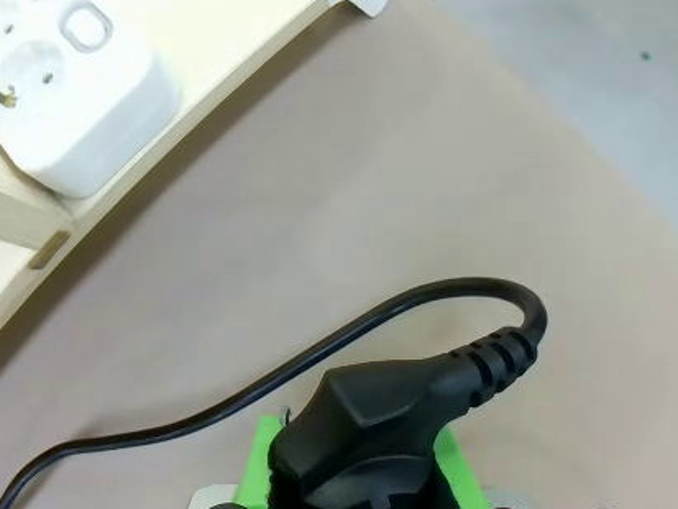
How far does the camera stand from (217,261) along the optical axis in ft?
0.943

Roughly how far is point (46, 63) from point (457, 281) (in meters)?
0.206

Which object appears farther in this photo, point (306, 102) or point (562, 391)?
point (306, 102)

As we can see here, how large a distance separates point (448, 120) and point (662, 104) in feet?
3.935

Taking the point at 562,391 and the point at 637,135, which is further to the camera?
the point at 637,135

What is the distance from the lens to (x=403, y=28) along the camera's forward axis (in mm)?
303

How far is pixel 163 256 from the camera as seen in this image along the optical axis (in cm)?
28.9

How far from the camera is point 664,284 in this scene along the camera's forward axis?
27.8 centimetres

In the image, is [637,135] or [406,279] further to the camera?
[637,135]

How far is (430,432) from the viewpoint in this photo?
0.380ft

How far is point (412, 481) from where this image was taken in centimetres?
11.6

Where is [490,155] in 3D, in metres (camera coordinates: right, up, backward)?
(0.076, 0.051, -0.291)

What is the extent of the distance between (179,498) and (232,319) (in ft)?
0.309

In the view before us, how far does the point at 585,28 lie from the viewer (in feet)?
4.114

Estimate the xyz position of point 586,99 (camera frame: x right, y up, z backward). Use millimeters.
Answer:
(557, 354, -1231)

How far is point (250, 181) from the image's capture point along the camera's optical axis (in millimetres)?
293

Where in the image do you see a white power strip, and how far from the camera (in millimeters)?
[35,59], 208 millimeters

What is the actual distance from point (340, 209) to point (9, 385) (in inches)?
7.90
